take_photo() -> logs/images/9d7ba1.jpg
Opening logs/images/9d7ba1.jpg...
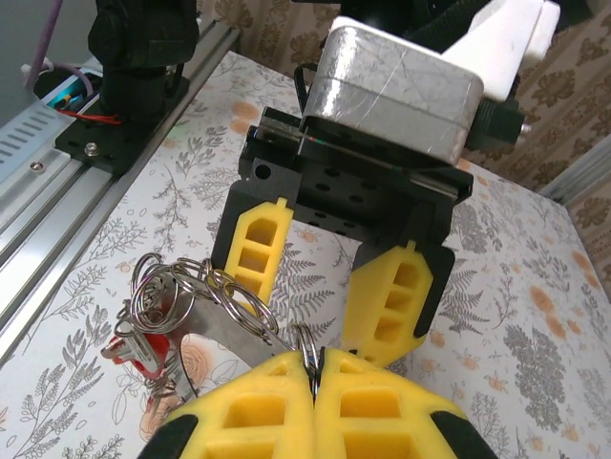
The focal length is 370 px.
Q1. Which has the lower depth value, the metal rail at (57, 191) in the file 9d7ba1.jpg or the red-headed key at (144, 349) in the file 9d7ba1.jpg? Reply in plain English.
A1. The red-headed key, I think.

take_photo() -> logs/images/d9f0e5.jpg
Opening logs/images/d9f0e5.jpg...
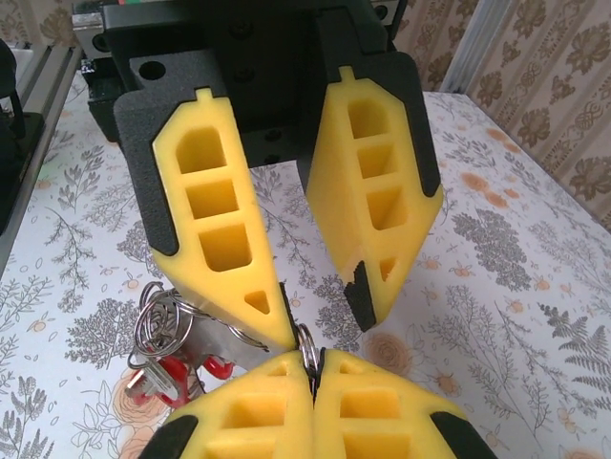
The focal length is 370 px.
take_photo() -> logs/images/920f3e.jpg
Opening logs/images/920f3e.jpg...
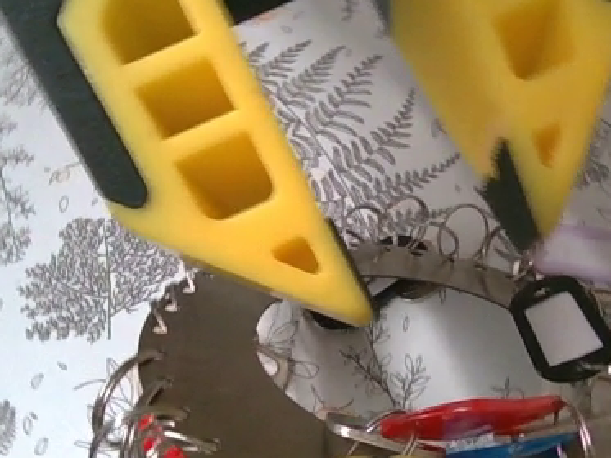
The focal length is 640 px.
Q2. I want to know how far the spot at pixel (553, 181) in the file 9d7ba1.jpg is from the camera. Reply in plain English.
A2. I'd say 0.790m.

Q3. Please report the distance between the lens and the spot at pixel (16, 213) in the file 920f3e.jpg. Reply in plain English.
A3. Its depth is about 0.284m.

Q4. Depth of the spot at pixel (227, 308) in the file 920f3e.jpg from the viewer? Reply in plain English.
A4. It's roughly 0.171m from the lens.

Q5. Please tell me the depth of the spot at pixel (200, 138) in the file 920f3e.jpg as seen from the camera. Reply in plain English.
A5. 0.088m from the camera.

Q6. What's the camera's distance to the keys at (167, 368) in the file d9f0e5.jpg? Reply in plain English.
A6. Maybe 0.158m.

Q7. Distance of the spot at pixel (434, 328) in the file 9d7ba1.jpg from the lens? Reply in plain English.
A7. The camera is 0.416m from the spot at pixel (434, 328) in the file 9d7ba1.jpg.

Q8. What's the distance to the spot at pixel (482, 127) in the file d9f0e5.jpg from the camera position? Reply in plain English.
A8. Depth: 0.667m.

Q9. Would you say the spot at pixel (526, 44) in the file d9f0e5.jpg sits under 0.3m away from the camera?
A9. no

